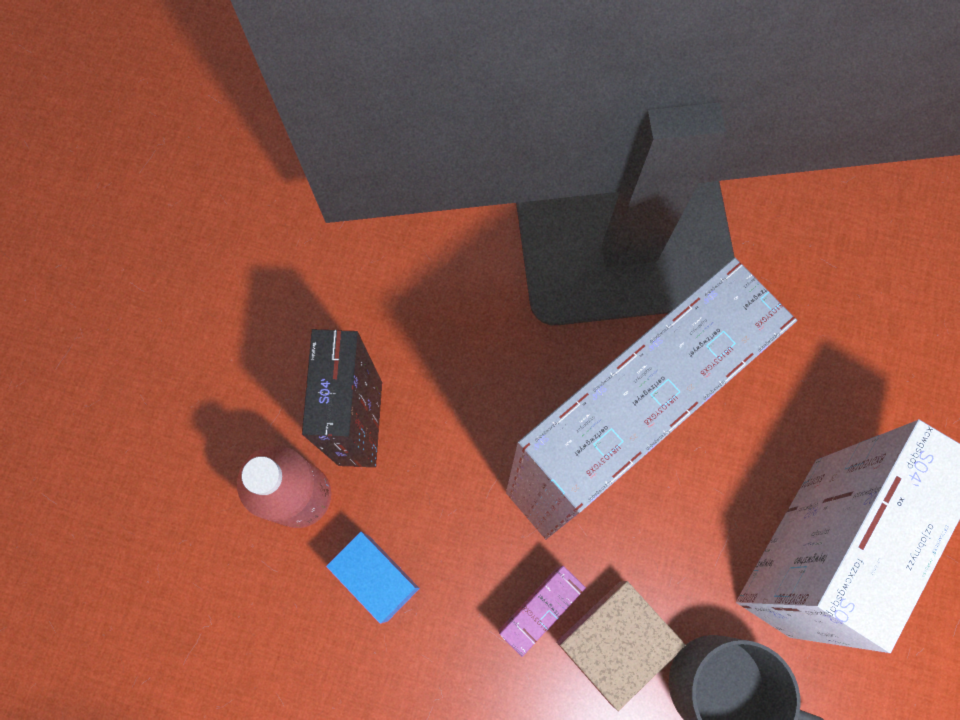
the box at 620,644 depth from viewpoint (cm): 78.6
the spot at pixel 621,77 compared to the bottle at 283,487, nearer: spot at pixel 621,77
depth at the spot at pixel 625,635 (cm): 78.8
